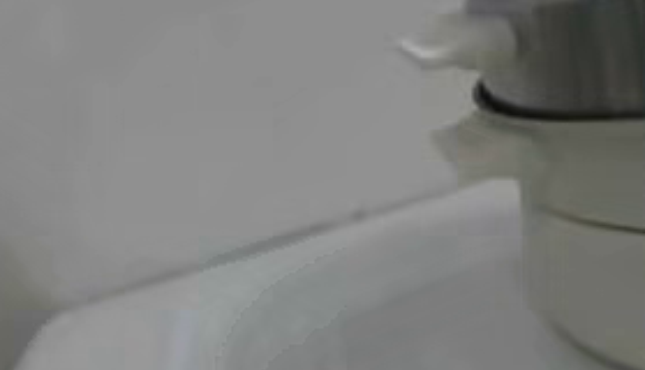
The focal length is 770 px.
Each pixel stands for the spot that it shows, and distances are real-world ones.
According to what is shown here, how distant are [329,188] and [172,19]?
8.79 inches

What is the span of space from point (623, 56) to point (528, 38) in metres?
0.05

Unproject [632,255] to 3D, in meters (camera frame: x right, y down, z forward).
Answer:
(0.143, 0.034, 0.384)

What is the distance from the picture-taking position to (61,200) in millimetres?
742

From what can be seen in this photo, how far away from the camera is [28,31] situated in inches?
27.37

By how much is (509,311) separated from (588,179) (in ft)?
0.53

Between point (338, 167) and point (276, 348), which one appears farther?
point (338, 167)

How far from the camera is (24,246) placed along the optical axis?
0.75 metres

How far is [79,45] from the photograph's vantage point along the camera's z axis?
2.309 ft

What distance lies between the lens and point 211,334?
0.61 m

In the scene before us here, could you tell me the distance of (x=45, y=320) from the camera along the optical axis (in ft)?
2.54

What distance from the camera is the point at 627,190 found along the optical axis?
371 mm

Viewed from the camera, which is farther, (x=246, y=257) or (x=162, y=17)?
(x=246, y=257)

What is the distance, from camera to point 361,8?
0.72 metres

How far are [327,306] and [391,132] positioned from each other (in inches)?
8.70

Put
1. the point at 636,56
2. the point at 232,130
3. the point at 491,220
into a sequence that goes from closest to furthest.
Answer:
the point at 636,56 → the point at 491,220 → the point at 232,130

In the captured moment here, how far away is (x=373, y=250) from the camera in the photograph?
0.69m

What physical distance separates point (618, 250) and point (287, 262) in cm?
37.3

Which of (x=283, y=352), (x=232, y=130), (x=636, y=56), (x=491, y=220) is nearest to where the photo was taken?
(x=636, y=56)

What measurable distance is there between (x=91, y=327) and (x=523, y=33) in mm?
493

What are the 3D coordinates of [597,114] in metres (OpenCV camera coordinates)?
(0.121, -0.031, 0.367)

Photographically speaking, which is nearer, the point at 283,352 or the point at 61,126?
the point at 283,352

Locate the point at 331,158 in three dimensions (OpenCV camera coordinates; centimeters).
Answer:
(0.6, -2.5, 76.1)
